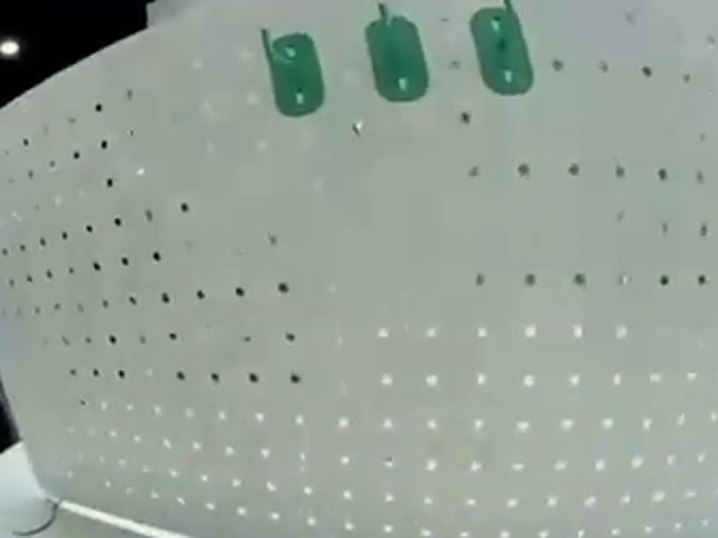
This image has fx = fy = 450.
Operator: please estimate depth for the pegboard at (451, 309)
1. 6 in
2. 4 in
3. 9 in
Robot: 3.
Operator: does the camera sit more than 4.7 in from the point at (382, 374)
1. No
2. Yes
Robot: 2.
Operator: how far the pegboard at (451, 309) from the point at (73, 294)
1. 17 in
2. 5 in
3. 31 in
4. 10 in
Robot: 4.
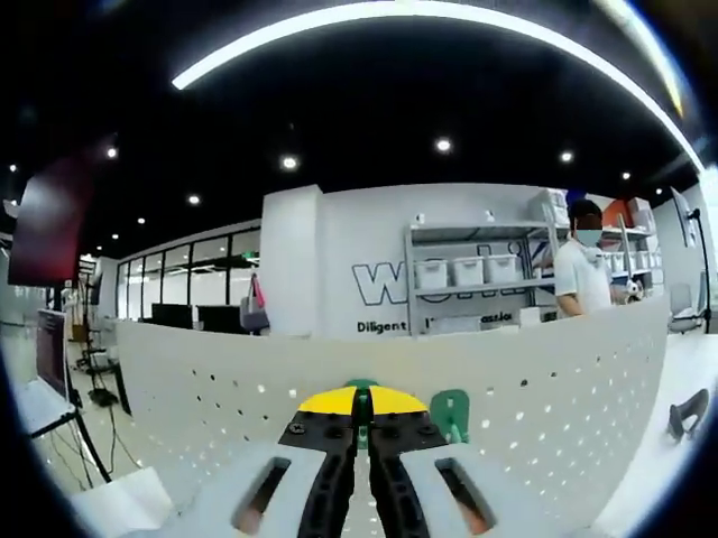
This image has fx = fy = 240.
Operator: please estimate depth for the pegboard at (539, 392)
1. 4 in
2. 7 in
3. 3 in
Robot: 1.
Operator: does the camera sit more than 4.8 in from the point at (376, 444)
1. No
2. Yes
Robot: 1.
Operator: how far the point at (522, 230) from the pegboard at (539, 392)
1. 15 in
2. 99 in
3. 53 in
4. 28 in
Robot: 2.
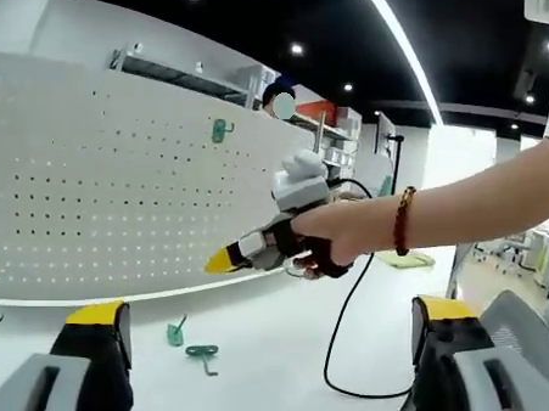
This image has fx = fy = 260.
Operator: please estimate depth for the white perforated mounting plate at (102, 190)
1. 27 in
2. 12 in
Robot: 2.
Operator: does the camera sit more than 79 in from the point at (468, 148)
1. Yes
2. No
Robot: 1.
Operator: how far the white table at (261, 397) from the point at (140, 54)
1. 145 in
2. 61 in
3. 94 in
4. 40 in
Robot: 3.
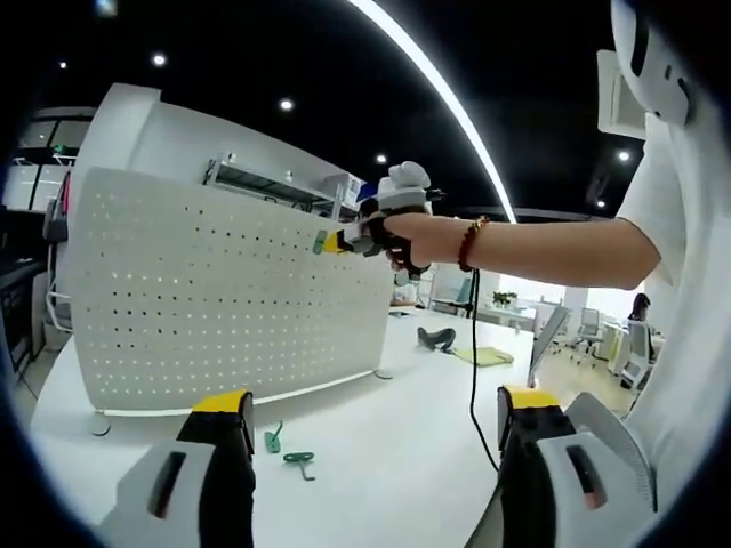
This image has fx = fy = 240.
Operator: please estimate depth for the pegboard at (217, 297)
1. 23 in
2. 13 in
Robot: 2.
Operator: does the camera sit more than 100 in from the point at (513, 204)
1. Yes
2. No
Robot: 1.
Operator: how far the pegboard at (217, 297) from the white table at (388, 457)
1. 14 in
2. 32 in
3. 7 in
4. 69 in
Robot: 1.
